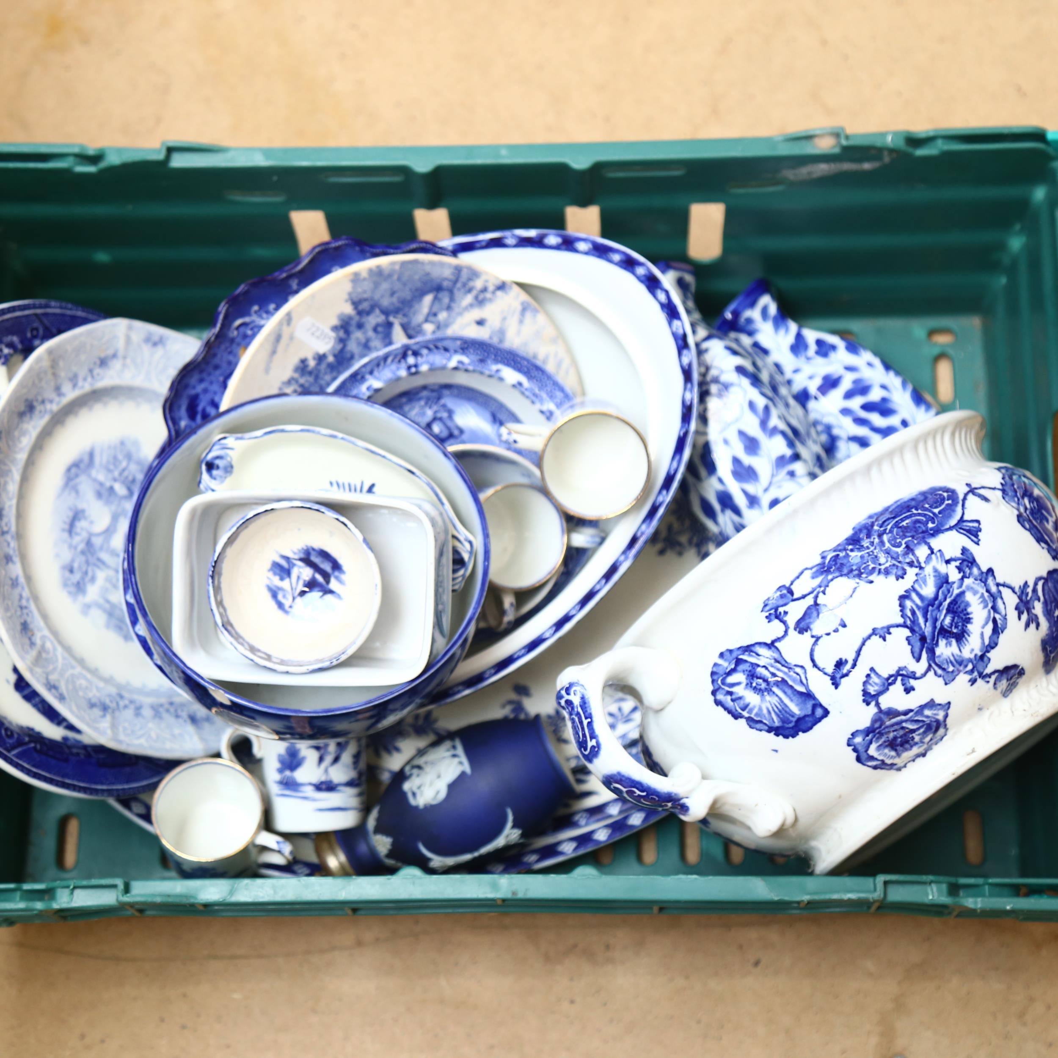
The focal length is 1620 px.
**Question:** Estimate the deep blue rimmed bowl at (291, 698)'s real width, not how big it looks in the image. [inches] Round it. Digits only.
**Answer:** 7

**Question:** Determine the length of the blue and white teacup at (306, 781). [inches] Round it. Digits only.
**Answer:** 3

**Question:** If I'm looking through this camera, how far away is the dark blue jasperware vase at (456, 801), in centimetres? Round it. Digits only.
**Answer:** 85

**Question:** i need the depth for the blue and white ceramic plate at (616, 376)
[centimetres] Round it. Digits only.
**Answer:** 93

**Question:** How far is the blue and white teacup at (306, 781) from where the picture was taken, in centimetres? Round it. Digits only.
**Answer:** 86

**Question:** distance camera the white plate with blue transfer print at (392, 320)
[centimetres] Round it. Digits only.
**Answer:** 91

